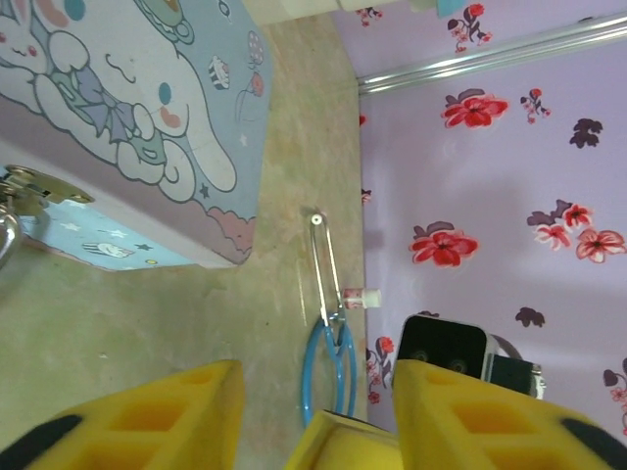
<question>depth check: pixel (581,380) beyond the clasp at (29,189)?
A) Yes B) No</question>
<answer>A</answer>
<question>What depth would a depth sensor at the camera report for the tin at (127,117)?
A) 41.1 cm B) 6.1 cm C) 11.5 cm D) 21.7 cm</question>
<answer>C</answer>
<question>How far is the clasp at (29,189) located from pixel (439,406)?
A) 11.3 cm B) 46.3 cm C) 22.9 cm</question>
<answer>A</answer>
<question>Give me the range from the camera to pixel (279,140).
A) 85.7 cm B) 396.1 cm C) 39.9 cm D) 184.2 cm</question>
<answer>C</answer>
<question>What's the depth of pixel (414,353) in this frame?
A) 10.3 cm B) 18.6 cm C) 61.3 cm D) 33.8 cm</question>
<answer>B</answer>
<question>Pick the nearer of pixel (594,361) and pixel (15,413).
A) pixel (15,413) B) pixel (594,361)</question>
<answer>A</answer>
